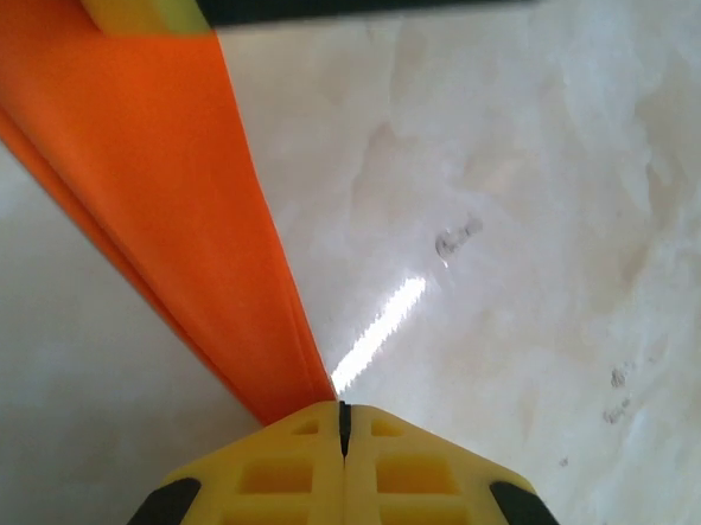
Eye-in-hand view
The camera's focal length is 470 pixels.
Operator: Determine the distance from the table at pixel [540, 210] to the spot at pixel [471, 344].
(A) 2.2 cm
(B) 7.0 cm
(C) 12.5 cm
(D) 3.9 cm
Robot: D
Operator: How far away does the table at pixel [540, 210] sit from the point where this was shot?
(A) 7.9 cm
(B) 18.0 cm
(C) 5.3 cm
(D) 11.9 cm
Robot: D
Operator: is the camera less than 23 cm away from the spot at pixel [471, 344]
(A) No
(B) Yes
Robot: B
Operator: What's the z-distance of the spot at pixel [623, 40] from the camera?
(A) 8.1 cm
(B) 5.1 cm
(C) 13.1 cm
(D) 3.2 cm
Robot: C
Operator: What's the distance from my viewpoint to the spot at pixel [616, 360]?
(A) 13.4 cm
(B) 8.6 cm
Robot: A
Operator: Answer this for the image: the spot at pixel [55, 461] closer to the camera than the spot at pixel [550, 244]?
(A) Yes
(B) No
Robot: A
